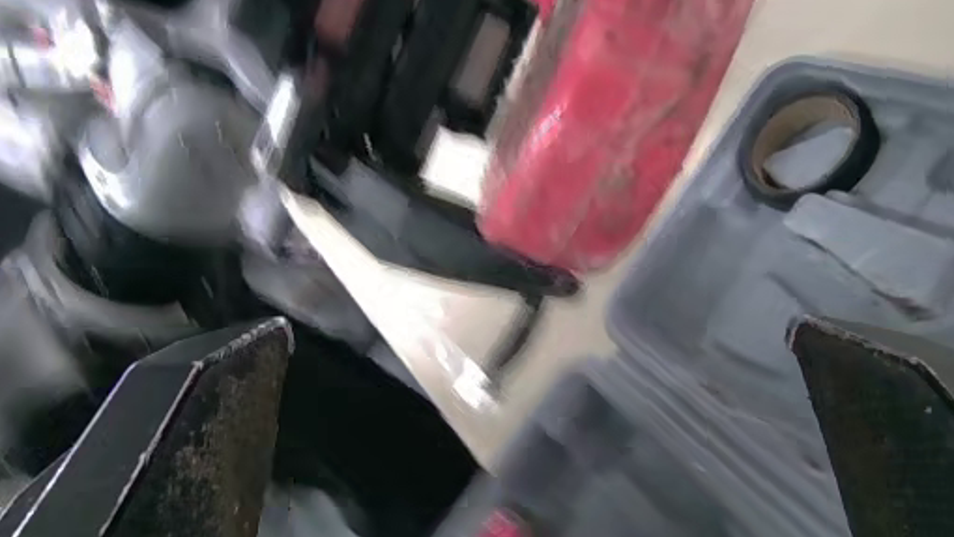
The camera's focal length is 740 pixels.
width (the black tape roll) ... 4.2 cm
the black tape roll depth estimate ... 24.7 cm
